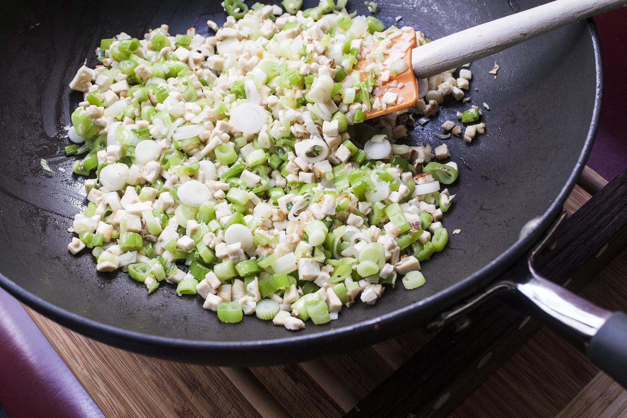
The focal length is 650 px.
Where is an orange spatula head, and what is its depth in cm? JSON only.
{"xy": [395, 81], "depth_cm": 36.8}
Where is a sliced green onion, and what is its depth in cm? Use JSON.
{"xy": [441, 172], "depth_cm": 36.7}
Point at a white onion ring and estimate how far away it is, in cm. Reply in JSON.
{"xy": [249, 118], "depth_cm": 37.1}
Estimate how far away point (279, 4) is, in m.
0.439
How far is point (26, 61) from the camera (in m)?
0.384
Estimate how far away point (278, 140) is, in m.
0.371
